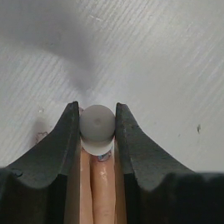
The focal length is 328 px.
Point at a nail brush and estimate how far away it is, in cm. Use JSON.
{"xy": [97, 124], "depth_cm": 13.1}
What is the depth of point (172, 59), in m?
0.18
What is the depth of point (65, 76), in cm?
17.6
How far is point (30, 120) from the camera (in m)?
0.18
